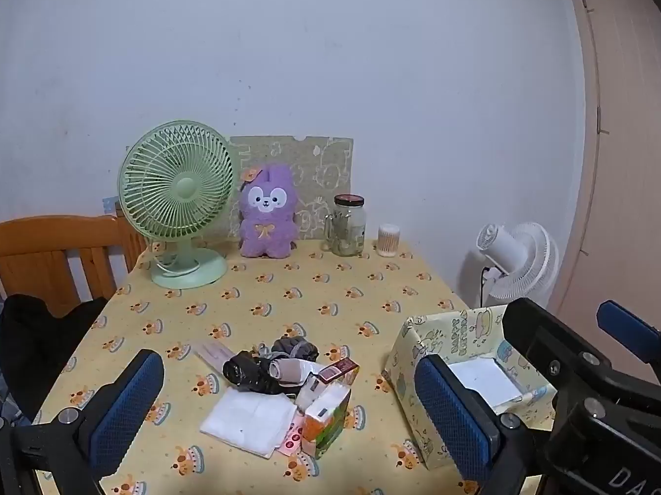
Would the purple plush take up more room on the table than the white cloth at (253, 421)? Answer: yes
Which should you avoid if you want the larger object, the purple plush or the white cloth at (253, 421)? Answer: the white cloth
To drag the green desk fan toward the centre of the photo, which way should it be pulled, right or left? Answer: right
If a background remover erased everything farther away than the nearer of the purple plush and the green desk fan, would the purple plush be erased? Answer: yes
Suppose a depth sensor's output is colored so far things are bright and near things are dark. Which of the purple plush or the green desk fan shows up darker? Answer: the green desk fan
